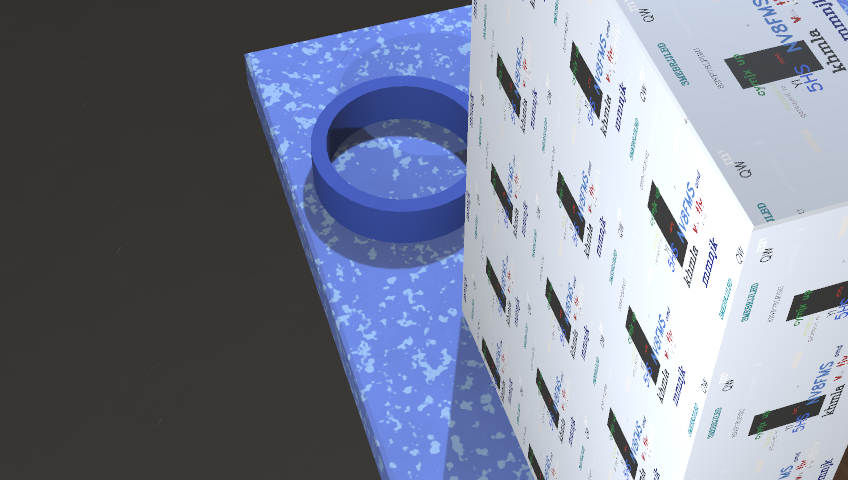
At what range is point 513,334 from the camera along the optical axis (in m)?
0.600

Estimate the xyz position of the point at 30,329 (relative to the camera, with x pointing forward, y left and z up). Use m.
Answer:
(1.777, 0.479, -0.109)

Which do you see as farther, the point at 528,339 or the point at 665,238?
the point at 528,339

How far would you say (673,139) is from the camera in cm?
38.2

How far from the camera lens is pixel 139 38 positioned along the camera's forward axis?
2096mm

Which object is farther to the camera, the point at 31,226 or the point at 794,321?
the point at 31,226

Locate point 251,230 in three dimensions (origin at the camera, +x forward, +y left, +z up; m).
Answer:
(1.874, 0.221, 0.012)

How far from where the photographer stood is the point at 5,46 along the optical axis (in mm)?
2086

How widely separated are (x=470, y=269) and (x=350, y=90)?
0.145 meters

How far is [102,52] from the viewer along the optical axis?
81.82 inches

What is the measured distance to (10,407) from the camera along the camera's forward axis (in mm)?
1708

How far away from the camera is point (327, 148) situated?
731mm

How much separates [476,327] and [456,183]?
0.079 metres

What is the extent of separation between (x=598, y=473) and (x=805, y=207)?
0.664 ft

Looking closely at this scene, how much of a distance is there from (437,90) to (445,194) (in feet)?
0.229

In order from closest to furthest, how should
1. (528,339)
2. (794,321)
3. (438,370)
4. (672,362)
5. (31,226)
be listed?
(794,321) → (672,362) → (528,339) → (438,370) → (31,226)

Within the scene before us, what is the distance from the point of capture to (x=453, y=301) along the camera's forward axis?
69.1 cm

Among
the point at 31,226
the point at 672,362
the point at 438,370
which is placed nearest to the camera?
the point at 672,362

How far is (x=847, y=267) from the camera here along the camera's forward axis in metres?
0.377

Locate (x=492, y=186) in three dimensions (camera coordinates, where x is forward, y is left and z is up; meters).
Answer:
(0.573, -0.027, 0.021)

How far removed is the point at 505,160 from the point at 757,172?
193 millimetres

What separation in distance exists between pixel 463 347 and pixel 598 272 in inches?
8.31
